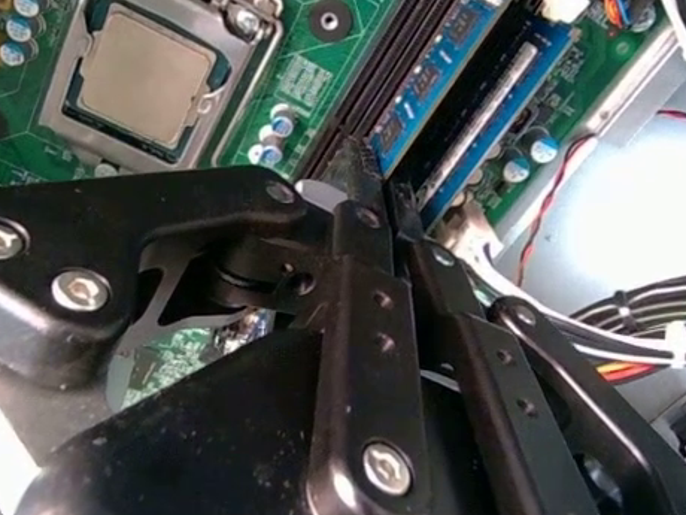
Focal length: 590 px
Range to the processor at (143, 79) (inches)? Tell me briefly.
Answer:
Maybe 6.2 inches.
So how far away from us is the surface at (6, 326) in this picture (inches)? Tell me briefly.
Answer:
Somewhere near 2.8 inches.
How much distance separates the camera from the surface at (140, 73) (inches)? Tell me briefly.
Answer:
Depth: 6.1 inches.
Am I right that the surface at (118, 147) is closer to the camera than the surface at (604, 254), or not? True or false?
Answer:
True
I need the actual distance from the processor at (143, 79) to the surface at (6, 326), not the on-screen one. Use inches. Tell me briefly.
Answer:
Roughly 4.1 inches in a straight line.
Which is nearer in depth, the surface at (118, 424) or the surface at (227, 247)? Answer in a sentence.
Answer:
It's the surface at (118, 424).
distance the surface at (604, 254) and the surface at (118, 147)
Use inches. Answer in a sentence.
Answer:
I'd say 6.8 inches.
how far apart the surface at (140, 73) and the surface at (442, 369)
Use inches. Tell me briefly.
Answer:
Best guess: 4.4 inches.
